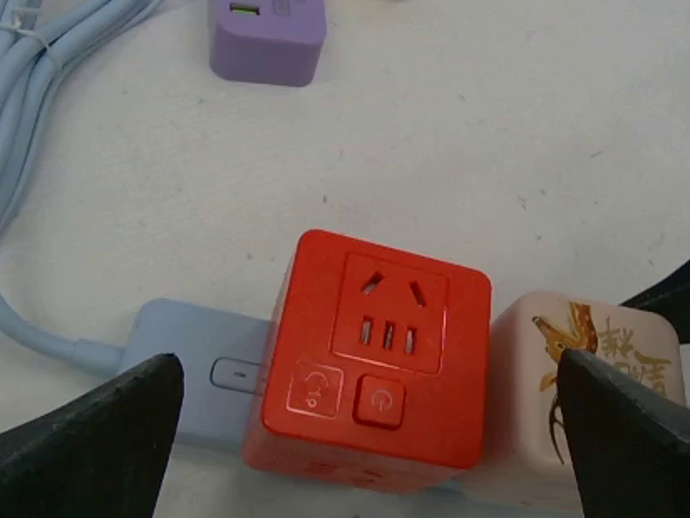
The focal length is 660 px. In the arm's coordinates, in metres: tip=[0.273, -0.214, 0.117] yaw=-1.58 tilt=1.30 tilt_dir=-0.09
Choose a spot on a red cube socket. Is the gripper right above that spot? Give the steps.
Red cube socket: at (372, 376)
Going straight down, the gripper lands at: (347, 389)
Offset right in the picture ≈ 0.006 m
Offset up in the picture ≈ 0.004 m
Picture right, in the arm's axes = (cos(yaw), sin(yaw)) = (cos(-1.58), sin(-1.58)) = (-0.009, -1.000)
Picture up, in the arm's axes = (-sin(yaw), cos(yaw)) = (1.000, -0.009)
Move = offset right × picture right + offset up × picture up = 0.006 × (-0.009, -1.000) + 0.004 × (1.000, -0.009) = (0.004, -0.006) m
New position = tip + move = (0.273, -0.214) + (0.004, -0.006) = (0.277, -0.220) m
Distance to move = √(0.004² + (-0.006)²) = 0.007 m
Lined up (within 0.02 m)? 0.007 < 0.02, so yes
